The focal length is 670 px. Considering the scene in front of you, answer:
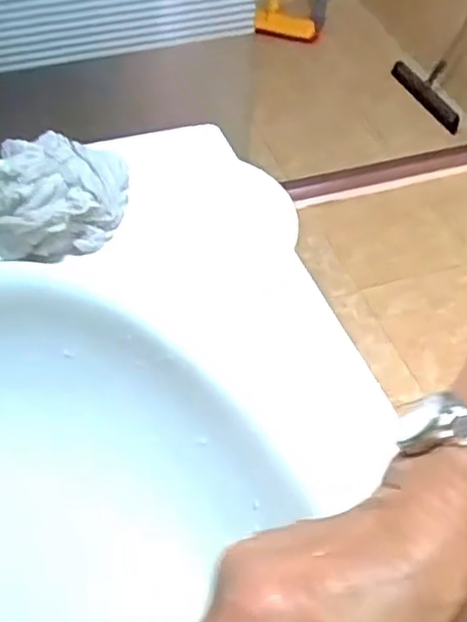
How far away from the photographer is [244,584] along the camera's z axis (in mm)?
207

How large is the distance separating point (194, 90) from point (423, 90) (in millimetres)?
666

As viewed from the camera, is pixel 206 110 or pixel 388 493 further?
pixel 206 110

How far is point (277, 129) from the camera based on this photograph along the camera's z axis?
1.831 metres

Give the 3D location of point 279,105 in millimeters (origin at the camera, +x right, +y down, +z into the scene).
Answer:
(130, -579, 1918)

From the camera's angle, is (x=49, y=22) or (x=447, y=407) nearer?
(x=447, y=407)

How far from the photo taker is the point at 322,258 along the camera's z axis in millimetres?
1513

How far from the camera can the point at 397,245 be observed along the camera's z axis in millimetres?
1561

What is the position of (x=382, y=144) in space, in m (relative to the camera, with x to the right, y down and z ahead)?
(0.418, -0.468, 1.919)

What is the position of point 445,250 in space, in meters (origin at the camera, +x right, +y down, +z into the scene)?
(0.483, -0.138, 1.550)

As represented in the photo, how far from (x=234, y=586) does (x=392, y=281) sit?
133.6 cm

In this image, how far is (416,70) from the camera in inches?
77.78

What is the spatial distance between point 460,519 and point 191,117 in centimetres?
176.8

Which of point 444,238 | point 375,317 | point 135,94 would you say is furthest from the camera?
point 135,94

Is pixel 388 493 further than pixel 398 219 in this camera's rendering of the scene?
No

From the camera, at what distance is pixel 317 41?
2010 millimetres

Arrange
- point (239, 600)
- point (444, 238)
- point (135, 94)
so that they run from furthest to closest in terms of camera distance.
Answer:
point (135, 94)
point (444, 238)
point (239, 600)

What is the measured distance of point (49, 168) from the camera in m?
0.420

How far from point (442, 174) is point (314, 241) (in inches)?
16.47

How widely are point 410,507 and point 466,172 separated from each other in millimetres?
1649

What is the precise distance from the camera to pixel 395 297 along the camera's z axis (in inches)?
57.45

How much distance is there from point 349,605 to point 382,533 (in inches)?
1.13

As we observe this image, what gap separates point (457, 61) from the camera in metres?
1.750
